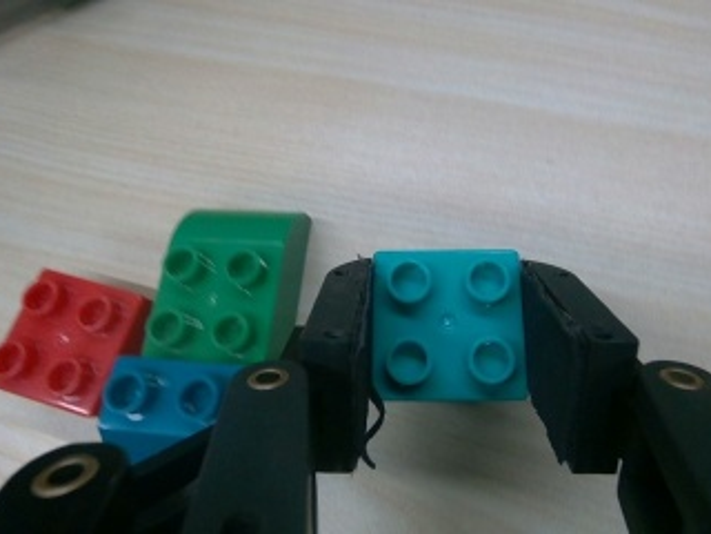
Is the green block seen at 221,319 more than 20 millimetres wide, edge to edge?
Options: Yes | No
Yes
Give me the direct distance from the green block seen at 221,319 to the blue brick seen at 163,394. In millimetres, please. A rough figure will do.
21 millimetres
